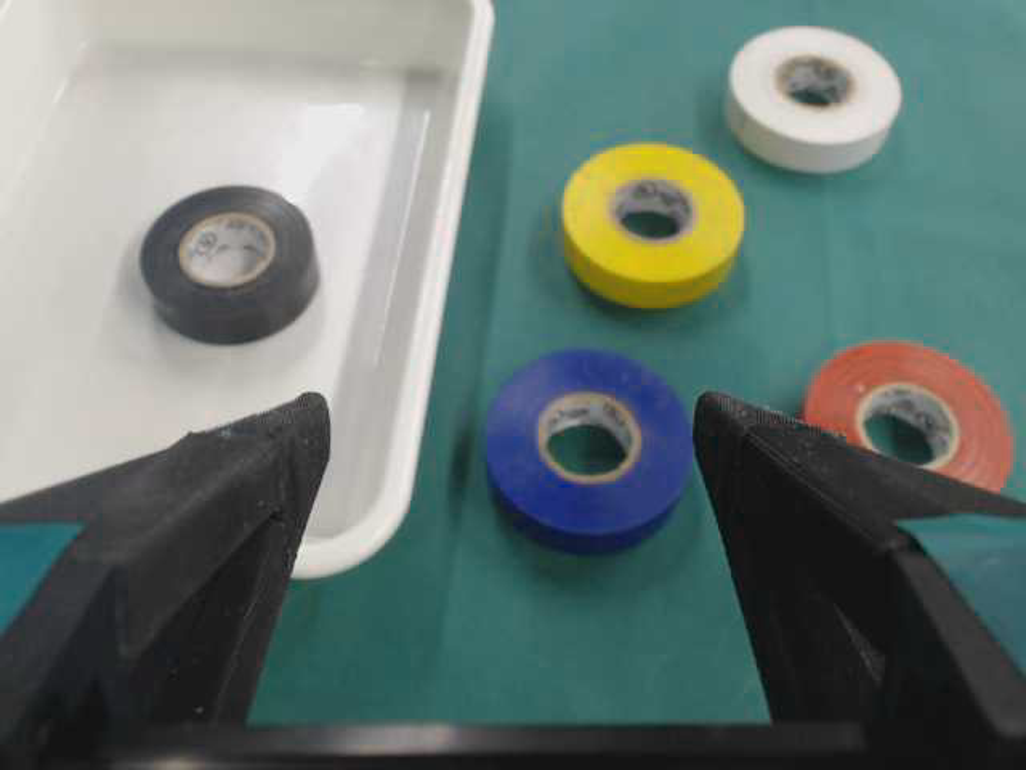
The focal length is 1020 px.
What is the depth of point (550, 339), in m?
0.406
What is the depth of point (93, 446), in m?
0.374
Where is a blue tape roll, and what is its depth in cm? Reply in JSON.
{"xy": [582, 514], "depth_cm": 34.6}
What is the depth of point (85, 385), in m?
0.388
